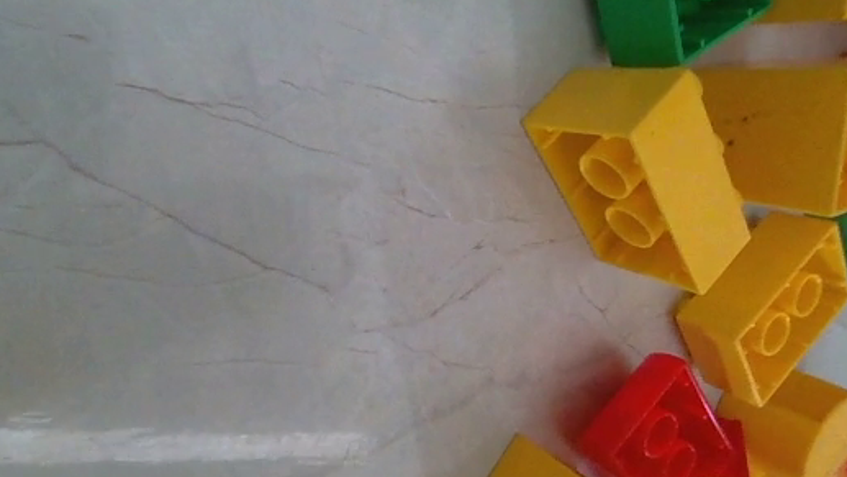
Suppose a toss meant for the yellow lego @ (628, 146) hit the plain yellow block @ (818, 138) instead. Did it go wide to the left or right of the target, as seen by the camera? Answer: right
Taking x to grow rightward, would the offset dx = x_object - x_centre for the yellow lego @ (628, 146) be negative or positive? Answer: positive
